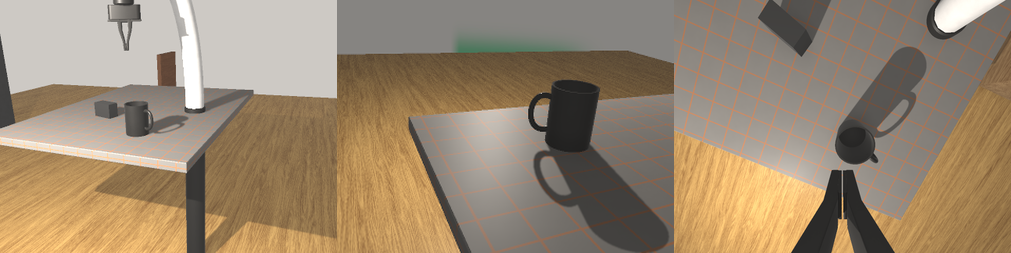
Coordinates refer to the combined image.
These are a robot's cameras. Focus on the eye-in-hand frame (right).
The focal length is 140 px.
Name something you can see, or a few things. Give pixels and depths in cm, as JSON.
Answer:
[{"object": "mug", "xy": [855, 143], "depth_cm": 37.6}, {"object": "block", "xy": [785, 28], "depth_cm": 28.1}]

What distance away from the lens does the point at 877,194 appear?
405 mm

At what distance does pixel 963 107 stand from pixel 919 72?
15.3 cm

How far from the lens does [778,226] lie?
1.31 meters

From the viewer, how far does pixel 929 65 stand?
1.131ft

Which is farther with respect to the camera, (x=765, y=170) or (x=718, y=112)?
(x=765, y=170)

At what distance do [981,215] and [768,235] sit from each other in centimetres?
204.2

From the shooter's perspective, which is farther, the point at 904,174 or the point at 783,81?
the point at 904,174

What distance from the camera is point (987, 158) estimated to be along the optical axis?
118.3 cm

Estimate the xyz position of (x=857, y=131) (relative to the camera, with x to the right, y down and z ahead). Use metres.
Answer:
(0.040, 0.013, 0.370)

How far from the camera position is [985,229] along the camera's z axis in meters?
1.30

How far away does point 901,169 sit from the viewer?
39.1 cm

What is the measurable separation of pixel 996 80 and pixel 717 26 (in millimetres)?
1520

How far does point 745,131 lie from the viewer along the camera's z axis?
377 millimetres

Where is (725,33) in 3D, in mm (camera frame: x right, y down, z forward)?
(-292, -229, 337)

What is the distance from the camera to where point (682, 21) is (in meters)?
0.33

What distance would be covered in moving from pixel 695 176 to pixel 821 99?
1630mm

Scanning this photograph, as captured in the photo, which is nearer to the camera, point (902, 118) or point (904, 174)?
point (902, 118)
